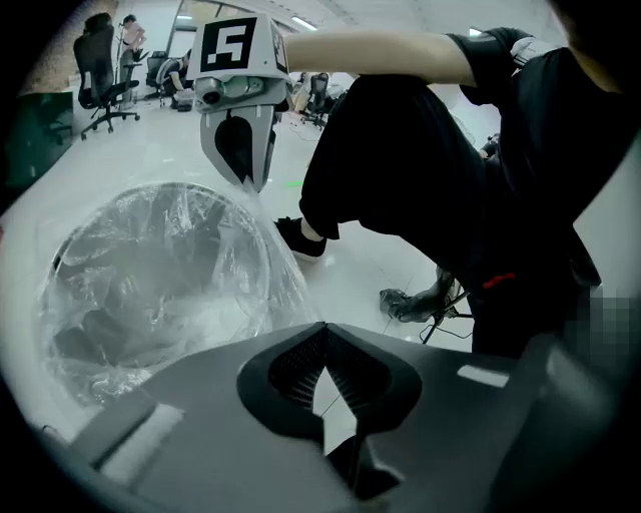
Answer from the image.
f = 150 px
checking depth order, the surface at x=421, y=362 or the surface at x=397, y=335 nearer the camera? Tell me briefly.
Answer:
The surface at x=421, y=362 is in front.
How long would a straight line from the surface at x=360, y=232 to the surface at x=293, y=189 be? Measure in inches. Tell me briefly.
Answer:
It's about 17.0 in.
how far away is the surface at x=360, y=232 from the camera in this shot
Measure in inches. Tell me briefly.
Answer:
Maybe 30.7 in.
